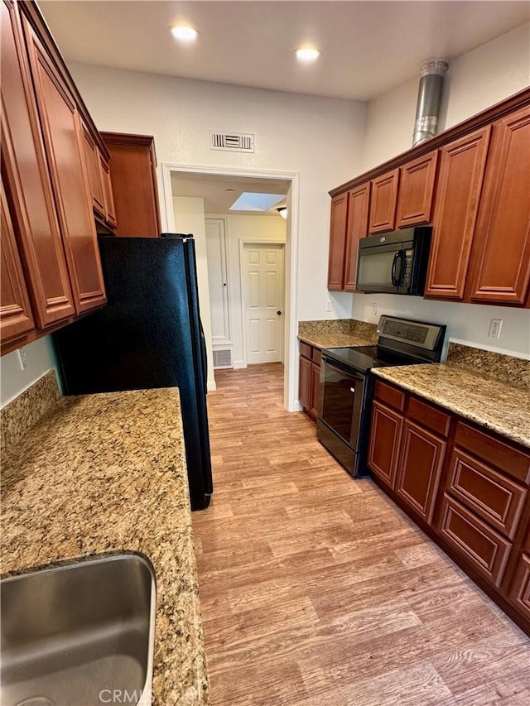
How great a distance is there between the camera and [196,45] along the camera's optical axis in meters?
2.06

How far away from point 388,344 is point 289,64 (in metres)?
2.35

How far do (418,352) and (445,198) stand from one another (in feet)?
3.59

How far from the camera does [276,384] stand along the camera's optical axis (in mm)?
4551

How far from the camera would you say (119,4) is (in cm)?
170

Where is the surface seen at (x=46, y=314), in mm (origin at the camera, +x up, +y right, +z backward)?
(110, -616, -850)

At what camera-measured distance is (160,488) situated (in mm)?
954

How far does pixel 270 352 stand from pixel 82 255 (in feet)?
14.5

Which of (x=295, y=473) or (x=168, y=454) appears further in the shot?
(x=295, y=473)

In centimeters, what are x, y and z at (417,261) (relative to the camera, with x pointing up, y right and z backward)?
(64, 107, -210)

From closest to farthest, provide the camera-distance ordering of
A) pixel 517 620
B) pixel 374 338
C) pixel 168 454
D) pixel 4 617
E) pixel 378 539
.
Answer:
pixel 4 617 → pixel 168 454 → pixel 517 620 → pixel 378 539 → pixel 374 338

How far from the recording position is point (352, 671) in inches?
49.9

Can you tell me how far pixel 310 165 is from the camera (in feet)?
9.82

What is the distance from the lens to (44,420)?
1.41 meters

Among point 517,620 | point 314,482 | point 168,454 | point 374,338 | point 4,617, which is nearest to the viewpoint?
point 4,617

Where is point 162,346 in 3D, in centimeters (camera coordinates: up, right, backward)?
(4, -61, -179)

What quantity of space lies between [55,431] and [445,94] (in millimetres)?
3322

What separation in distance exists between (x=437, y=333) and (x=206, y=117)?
8.69 feet

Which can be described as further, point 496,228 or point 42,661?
point 496,228

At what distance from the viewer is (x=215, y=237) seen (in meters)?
4.79

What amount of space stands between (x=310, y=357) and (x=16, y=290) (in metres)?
2.66

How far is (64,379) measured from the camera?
1702 mm

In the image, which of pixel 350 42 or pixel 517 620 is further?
pixel 350 42
